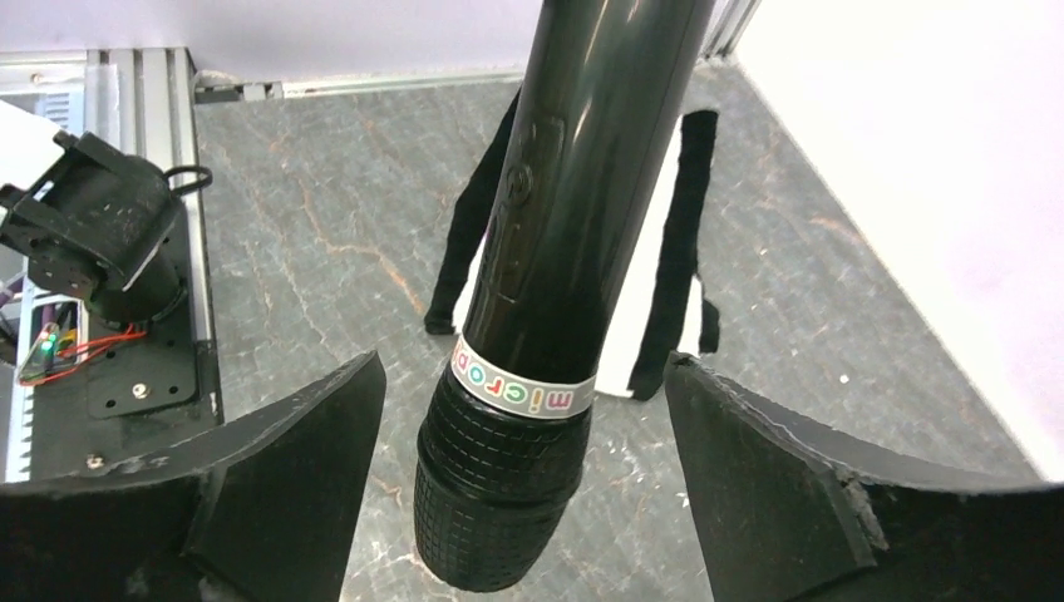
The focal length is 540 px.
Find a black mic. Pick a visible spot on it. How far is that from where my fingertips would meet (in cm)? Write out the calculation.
Where the fingertips would meet: pixel (523, 363), depth: about 15.0 cm
Black mic: pixel (503, 433), depth: about 12.4 cm
Ahead = object depth - fingertip depth = 12.4 - 15.0 = -2.6 cm
Right of the fingertips: about -0.4 cm
Down from the fingertips: about 1.3 cm
Total distance = sqrt(ahead^2 + right^2 + down^2) = sqrt((-2.6)^2 + (-0.4)^2 + 1.3^2) = 2.9 cm
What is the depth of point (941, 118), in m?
0.574
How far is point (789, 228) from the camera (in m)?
0.631
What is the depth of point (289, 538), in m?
0.091
